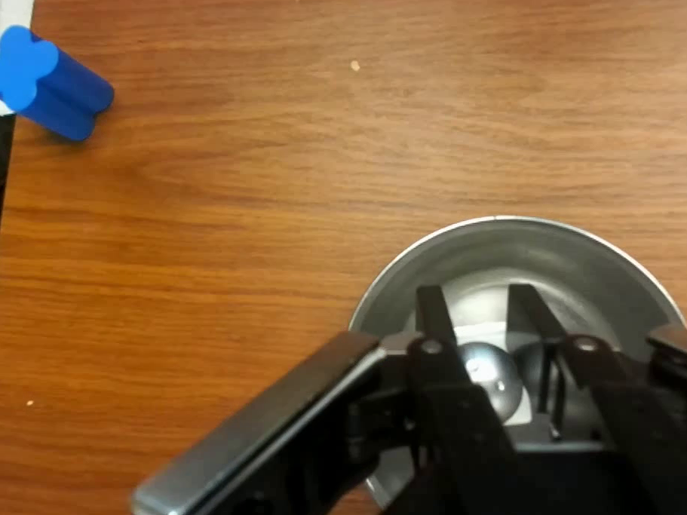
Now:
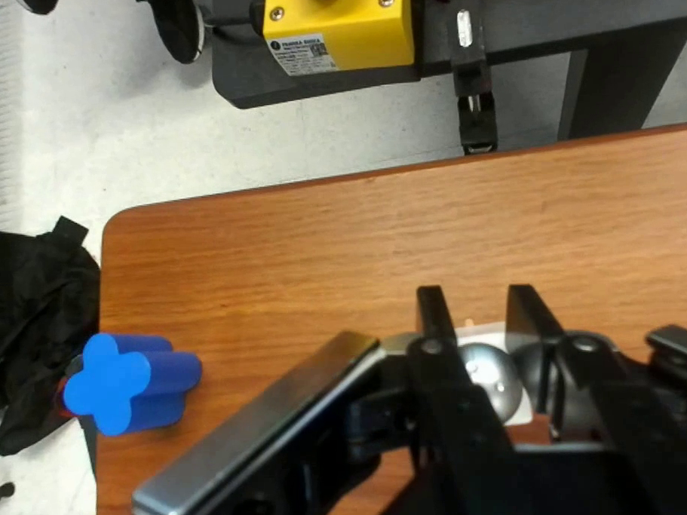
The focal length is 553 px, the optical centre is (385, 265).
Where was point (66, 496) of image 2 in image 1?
hidden
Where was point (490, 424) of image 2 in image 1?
on the gripper
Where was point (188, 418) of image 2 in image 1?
[96, 138]
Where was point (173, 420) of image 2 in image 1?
[80, 137]
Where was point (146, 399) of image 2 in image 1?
[53, 92]
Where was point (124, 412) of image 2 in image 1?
[30, 92]
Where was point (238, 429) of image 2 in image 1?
on the gripper
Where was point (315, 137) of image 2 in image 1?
hidden
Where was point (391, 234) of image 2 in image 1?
out of view
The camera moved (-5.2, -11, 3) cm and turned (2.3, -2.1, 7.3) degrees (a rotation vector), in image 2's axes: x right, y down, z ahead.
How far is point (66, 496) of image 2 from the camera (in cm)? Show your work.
Same point in image 1: hidden, so can't triangulate
Depth ≈ 108.8 cm
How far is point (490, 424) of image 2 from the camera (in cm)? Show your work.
Same point in image 1: it moves with the camera, so can't triangulate
Depth ≈ 9.3 cm
